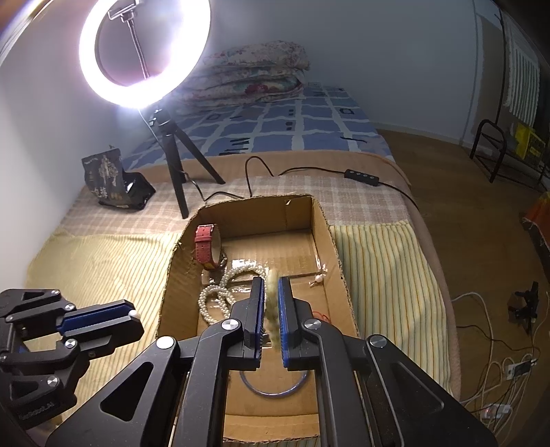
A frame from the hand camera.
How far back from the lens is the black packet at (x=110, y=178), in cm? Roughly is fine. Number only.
37

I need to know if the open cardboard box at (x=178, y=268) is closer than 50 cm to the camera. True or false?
true

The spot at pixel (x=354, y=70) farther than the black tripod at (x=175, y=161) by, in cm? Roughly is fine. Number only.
71

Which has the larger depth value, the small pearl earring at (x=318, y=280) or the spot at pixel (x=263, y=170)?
spot at pixel (x=263, y=170)

